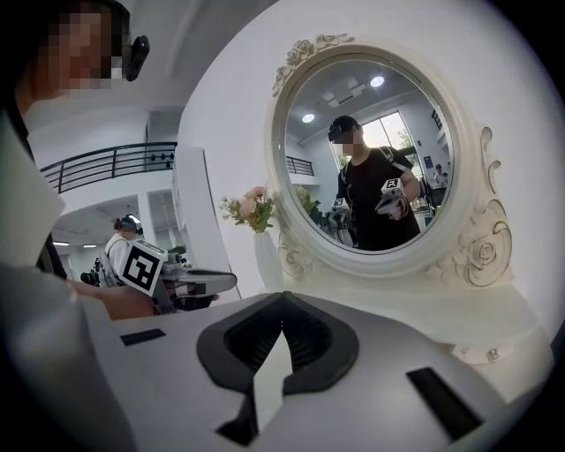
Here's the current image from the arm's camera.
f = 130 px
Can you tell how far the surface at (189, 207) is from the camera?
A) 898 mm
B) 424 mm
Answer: A)
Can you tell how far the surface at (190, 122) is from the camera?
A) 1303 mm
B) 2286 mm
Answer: A)
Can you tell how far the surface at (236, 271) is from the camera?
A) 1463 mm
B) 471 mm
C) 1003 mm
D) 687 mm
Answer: C)
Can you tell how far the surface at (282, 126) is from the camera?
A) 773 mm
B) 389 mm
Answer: B)
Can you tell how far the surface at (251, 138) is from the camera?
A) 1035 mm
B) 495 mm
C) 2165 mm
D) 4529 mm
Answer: B)
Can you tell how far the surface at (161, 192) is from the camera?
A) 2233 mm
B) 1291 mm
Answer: A)
